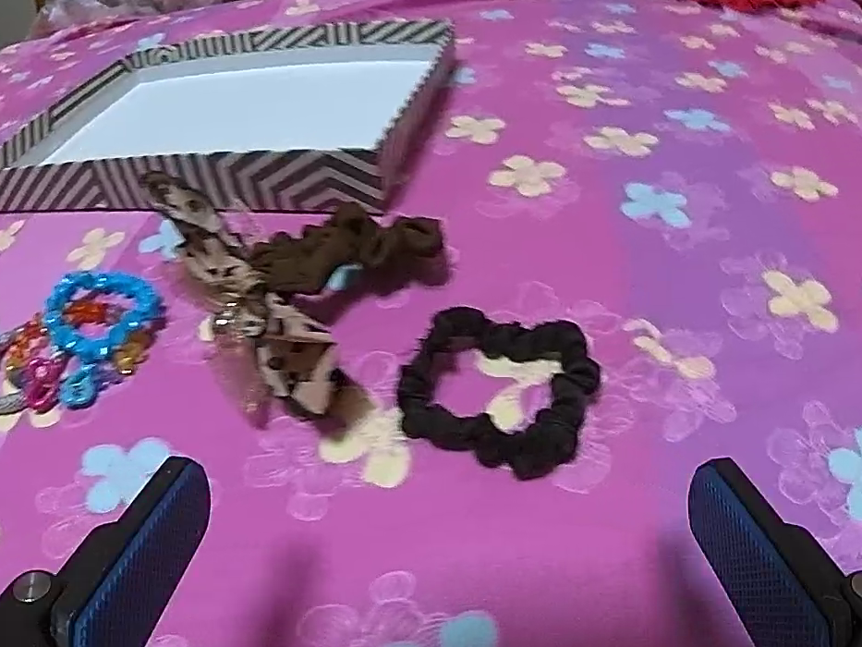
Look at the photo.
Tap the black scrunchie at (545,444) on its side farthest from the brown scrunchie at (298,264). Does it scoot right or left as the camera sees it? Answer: left
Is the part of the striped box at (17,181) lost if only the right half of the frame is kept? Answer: yes
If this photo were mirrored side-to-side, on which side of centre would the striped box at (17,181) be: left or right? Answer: right
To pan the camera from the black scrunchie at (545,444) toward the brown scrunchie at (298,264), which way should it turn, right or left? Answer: left
